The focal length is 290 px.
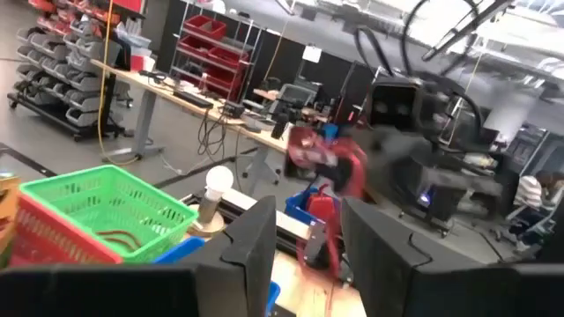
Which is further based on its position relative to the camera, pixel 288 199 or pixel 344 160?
pixel 288 199

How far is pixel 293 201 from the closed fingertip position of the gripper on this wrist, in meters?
2.065

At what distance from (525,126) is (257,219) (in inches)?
197.98

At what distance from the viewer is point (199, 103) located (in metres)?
2.104

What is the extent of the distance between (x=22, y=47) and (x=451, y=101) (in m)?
3.656

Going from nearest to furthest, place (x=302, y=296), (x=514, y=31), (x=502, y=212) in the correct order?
(x=502, y=212) < (x=302, y=296) < (x=514, y=31)

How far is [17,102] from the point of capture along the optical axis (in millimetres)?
2671

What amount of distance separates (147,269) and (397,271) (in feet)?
0.170

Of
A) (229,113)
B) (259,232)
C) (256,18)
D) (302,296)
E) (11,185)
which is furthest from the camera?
(256,18)

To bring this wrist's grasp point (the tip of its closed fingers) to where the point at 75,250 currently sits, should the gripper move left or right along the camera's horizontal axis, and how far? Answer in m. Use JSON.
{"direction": "left", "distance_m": 0.204}

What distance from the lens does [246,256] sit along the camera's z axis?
6.2 centimetres

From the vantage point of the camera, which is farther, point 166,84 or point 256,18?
point 256,18

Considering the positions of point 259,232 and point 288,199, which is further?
point 288,199

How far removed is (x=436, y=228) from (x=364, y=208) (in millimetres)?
4085

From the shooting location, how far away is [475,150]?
8.97 inches

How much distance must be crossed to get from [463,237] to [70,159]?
4359mm

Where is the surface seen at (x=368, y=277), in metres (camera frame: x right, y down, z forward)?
(0.024, 0.033, 0.080)

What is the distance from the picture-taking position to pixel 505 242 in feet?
12.799

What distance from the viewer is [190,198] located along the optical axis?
0.722m

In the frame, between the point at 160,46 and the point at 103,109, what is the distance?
2.797 metres

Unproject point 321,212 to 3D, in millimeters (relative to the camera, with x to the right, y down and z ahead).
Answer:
(264, 370, 2053)

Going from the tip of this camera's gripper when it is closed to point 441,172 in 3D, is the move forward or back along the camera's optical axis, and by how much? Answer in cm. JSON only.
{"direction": "forward", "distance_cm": 11.7}

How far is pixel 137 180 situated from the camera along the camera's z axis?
377 mm

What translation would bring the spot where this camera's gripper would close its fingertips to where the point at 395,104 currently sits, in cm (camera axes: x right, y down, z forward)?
(9.1, -7.1, 14.9)

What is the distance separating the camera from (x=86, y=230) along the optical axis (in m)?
0.266

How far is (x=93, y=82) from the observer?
8.201 feet

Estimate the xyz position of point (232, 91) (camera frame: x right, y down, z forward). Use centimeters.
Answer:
(-86.9, -116.6, 475.1)
